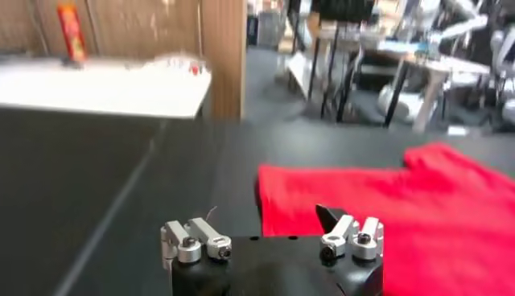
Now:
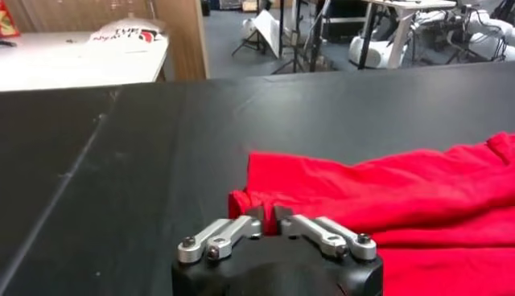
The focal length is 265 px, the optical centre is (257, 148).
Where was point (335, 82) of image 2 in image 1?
[363, 138]
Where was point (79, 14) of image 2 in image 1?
[137, 44]
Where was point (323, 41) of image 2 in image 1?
[353, 89]
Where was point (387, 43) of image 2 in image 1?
[417, 97]
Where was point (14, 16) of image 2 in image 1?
[84, 38]
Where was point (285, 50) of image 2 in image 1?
[314, 92]
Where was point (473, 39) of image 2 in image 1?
[507, 107]
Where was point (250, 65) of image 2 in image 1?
[280, 102]
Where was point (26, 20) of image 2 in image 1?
[93, 42]
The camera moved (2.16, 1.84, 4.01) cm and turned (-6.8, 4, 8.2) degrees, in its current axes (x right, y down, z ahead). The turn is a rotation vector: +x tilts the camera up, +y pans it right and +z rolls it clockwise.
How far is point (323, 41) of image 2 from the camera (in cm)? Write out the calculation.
In image 1: (353, 89)
Lens distortion: small
Without the rotation = (353, 89) rotated by (6.8, -4, -8.2) degrees = (324, 45)
Parallax in y = 45 - 41 = 4 px, too small to triangulate
Depth by eye ≈ 365.7 cm
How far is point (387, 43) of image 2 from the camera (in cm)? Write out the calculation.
In image 1: (417, 97)
Lens distortion: small
Without the rotation = (417, 97) rotated by (6.8, -4, -8.2) degrees = (387, 45)
Parallax in y = 45 - 43 = 2 px, too small to triangulate
Depth by eye ≈ 268.6 cm
